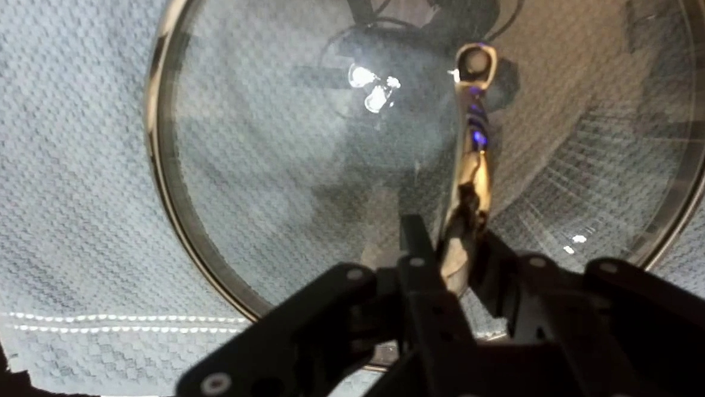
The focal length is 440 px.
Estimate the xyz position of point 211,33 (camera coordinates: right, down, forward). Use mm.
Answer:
(-57, -67, 181)

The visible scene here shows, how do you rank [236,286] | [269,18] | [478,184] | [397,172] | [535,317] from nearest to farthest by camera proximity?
[535,317] → [478,184] → [269,18] → [397,172] → [236,286]

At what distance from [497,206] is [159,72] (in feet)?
0.534

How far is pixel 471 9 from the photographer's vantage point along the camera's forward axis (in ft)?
0.574

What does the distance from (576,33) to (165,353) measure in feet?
0.866

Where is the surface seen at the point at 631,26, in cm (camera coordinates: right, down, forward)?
(11.3, -7.0, 17.6)

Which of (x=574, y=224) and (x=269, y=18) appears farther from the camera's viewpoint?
(x=574, y=224)

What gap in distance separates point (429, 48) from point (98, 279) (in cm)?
20.2

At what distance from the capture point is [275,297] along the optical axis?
0.238m

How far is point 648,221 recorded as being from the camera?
21.5 centimetres

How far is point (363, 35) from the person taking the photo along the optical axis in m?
0.180

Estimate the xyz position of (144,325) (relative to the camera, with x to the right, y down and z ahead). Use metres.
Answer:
(-0.116, 0.071, 0.247)

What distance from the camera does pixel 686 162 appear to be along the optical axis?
200 mm

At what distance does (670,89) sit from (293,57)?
162mm

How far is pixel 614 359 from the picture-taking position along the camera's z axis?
7.9 cm

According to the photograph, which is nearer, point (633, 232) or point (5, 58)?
point (5, 58)

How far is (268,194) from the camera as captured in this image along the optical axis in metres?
0.212

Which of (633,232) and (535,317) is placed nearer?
(535,317)

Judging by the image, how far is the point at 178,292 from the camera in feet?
0.776

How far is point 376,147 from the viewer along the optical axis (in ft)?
0.658

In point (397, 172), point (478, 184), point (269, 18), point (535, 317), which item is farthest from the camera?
point (397, 172)

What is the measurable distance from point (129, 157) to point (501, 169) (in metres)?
0.173

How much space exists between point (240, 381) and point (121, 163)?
0.159 meters
